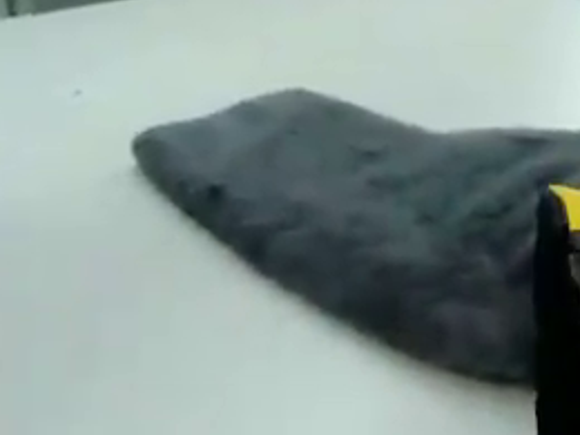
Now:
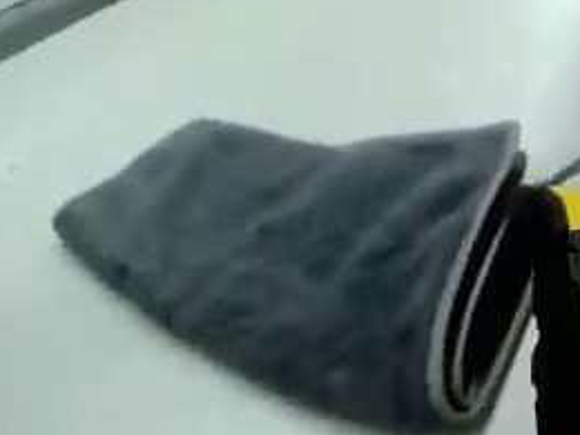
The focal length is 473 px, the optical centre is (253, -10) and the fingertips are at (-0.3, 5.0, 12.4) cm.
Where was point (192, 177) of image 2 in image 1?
[293, 130]
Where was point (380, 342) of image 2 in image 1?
[493, 286]
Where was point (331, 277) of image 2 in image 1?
[442, 227]
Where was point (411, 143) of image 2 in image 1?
[512, 135]
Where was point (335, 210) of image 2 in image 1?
[443, 176]
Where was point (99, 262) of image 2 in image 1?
[180, 188]
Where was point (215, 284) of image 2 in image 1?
[316, 221]
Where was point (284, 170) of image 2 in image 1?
[389, 140]
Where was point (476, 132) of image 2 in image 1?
[576, 132]
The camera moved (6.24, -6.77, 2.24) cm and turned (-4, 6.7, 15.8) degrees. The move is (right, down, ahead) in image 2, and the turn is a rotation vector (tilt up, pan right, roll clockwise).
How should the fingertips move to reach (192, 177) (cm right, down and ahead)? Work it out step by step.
In image 1: (293, 130)
Lens distortion: too large to triangulate
Depth ≈ 35.5 cm
Right of the camera ≈ -4.9 cm
Down from the camera ≈ 14.9 cm
Offset = (right, down, depth) - fingertips = (-4.9, 14.9, 35.5) - (-0.3, 5.0, 12.4) = (-4.6, 9.9, 23.1) cm
Is that point where the fingertips would close? no
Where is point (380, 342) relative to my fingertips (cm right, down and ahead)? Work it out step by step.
In image 1: (493, 286)
Lens distortion: too large to triangulate
Depth ≈ 16.2 cm
Right of the camera ≈ 5.6 cm
Down from the camera ≈ 15.7 cm
Offset = (right, down, depth) - fingertips = (5.6, 15.7, 16.2) - (-0.3, 5.0, 12.4) = (5.9, 10.7, 3.8) cm
Is that point where the fingertips would close? no
